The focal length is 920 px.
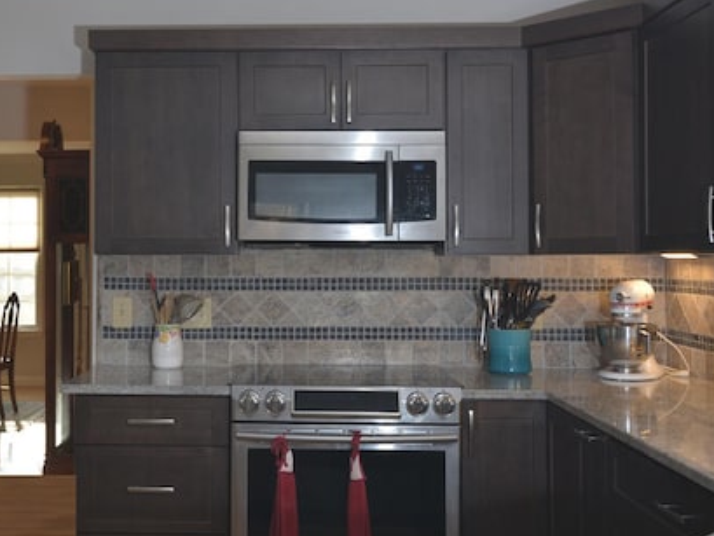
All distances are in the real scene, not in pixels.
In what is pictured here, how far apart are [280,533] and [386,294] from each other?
1116 millimetres

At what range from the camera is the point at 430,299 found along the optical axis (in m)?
3.74

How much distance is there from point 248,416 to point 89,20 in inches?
68.9

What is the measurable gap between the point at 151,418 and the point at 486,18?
2.04 m

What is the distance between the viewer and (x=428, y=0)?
3719mm

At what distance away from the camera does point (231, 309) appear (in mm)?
3711

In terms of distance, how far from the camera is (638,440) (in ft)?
7.61

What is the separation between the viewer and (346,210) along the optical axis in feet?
11.2

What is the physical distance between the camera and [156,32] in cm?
338

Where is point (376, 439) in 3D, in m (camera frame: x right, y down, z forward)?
(0.06, 0.57, 3.12)

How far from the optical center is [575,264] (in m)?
3.75

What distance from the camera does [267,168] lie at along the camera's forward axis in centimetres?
340

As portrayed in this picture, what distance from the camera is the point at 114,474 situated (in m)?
3.15

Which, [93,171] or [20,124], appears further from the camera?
[20,124]

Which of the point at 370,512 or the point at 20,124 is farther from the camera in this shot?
the point at 20,124

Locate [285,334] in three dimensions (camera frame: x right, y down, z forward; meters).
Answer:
(-0.29, 0.27, 3.72)

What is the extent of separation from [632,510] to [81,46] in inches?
105

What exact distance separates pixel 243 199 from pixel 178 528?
1182mm

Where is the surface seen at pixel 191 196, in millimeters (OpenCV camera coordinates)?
(-623, -269, 3423)

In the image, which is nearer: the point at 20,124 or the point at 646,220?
the point at 646,220

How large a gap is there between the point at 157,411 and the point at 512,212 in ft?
4.85
